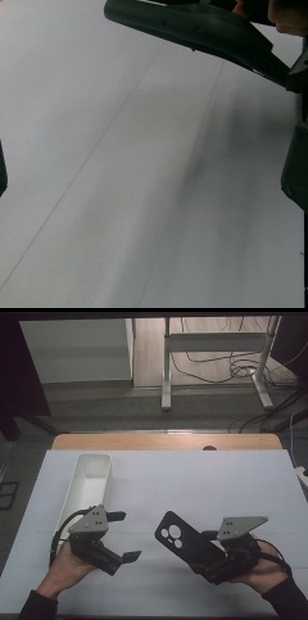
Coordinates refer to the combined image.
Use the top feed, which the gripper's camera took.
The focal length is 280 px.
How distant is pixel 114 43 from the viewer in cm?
41.4

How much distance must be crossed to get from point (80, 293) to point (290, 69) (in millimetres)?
198

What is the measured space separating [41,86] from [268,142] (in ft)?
0.89

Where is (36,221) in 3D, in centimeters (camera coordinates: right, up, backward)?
(-9.5, -5.5, -21.6)

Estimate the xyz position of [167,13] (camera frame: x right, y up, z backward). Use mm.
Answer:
(5, 59, -117)

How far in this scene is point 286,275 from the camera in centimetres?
22.1

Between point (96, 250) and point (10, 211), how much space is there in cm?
8.0

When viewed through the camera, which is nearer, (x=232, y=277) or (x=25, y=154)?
(x=232, y=277)

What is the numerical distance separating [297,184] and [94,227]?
0.17 metres

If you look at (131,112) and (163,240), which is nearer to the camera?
(163,240)

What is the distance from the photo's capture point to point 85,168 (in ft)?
0.84

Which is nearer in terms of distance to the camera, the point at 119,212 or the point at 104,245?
the point at 104,245

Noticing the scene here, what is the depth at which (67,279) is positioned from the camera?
7.58 inches

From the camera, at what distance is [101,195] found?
241mm

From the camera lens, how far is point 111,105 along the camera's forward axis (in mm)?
319

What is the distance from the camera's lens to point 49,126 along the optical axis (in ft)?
0.94

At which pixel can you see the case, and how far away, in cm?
(193, 28), 11.2 cm

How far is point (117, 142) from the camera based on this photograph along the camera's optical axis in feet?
0.93
